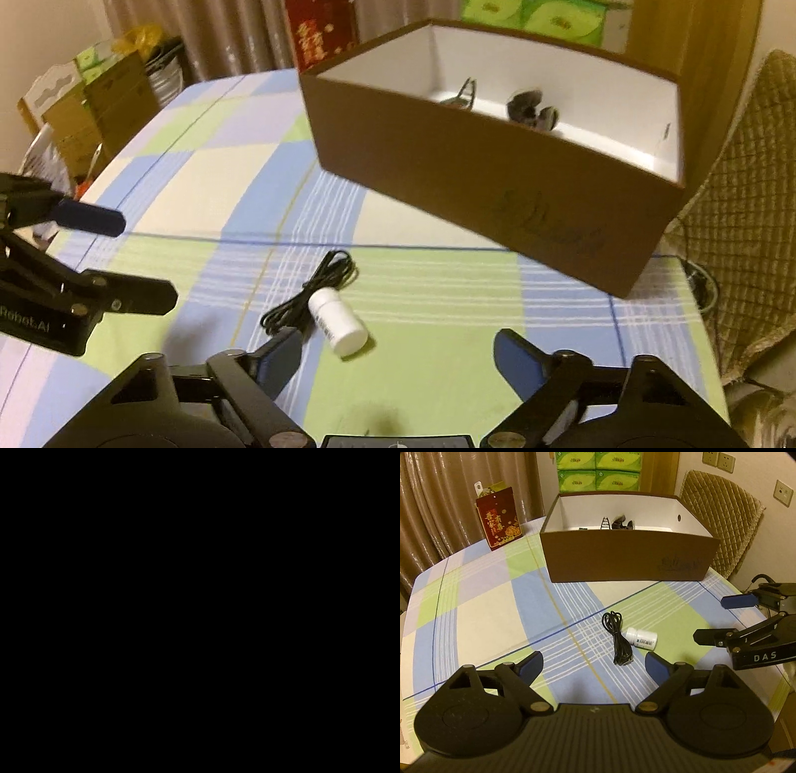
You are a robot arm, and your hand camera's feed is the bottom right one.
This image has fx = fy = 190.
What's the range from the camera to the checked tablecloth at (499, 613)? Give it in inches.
approximately 12.7 in
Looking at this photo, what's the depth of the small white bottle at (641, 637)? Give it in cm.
approximately 26.3 cm
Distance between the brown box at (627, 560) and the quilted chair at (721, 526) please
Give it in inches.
approximately 25.5 in
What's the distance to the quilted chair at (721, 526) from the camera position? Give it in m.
approximately 0.616 m
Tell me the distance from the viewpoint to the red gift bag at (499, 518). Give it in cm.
approximately 39.9 cm
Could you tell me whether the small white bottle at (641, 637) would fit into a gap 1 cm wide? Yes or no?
no
